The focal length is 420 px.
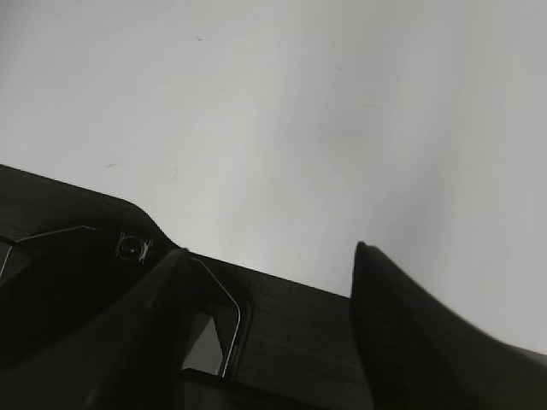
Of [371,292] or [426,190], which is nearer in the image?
[371,292]

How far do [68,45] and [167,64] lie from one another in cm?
8.1

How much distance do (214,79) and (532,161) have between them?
0.871 feet

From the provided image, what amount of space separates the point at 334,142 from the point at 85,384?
0.977ft

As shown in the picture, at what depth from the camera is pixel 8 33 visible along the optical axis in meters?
0.345

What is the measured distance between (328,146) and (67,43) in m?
0.228

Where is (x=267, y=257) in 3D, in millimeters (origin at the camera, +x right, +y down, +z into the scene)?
(-6, 55, 336)

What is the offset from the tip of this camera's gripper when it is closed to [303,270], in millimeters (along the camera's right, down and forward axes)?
(24, 39, 214)

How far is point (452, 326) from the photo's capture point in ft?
0.261

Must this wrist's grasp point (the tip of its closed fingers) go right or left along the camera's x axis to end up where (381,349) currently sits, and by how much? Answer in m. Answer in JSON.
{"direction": "right", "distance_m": 0.026}

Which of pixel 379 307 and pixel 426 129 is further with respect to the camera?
pixel 426 129

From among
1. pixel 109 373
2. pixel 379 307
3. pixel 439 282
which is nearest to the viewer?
pixel 109 373

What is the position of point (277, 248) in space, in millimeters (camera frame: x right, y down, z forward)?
(2, 47, 336)

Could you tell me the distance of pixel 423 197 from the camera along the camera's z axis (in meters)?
0.339

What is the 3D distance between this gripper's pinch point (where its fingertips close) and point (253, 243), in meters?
0.217

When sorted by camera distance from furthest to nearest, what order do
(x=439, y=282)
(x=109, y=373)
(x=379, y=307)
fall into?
(x=439, y=282) → (x=379, y=307) → (x=109, y=373)

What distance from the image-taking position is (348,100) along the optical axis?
1.127 feet

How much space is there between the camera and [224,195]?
338 millimetres

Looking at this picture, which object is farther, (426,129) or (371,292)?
(426,129)

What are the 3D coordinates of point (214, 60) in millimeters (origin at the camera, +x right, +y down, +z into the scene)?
(-50, -106, 345)

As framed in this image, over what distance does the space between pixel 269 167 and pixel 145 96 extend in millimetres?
117

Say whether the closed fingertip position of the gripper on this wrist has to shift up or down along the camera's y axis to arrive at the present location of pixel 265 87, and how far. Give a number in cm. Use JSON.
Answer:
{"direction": "up", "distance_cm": 10.9}

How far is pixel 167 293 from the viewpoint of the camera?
3.77 inches

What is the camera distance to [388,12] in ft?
1.140

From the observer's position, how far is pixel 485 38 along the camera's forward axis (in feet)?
1.135

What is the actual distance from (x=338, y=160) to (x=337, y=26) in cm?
11.1

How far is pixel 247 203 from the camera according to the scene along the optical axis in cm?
33.8
